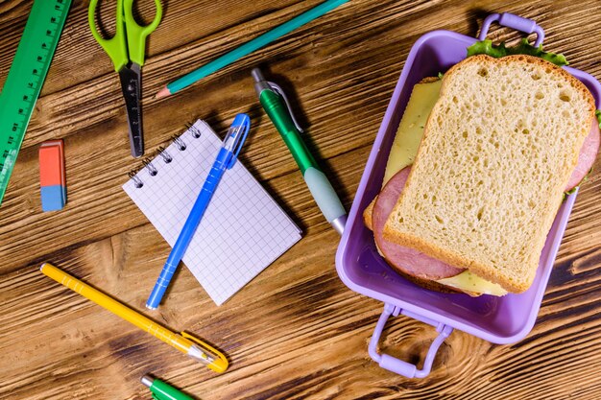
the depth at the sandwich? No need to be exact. About 0.48 m
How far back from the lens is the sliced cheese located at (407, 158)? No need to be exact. About 0.51 m
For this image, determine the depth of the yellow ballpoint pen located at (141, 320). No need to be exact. About 0.55 m
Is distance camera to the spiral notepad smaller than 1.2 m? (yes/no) Yes
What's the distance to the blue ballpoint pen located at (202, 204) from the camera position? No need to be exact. About 0.55 m
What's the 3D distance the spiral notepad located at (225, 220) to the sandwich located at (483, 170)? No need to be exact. About 0.18 m
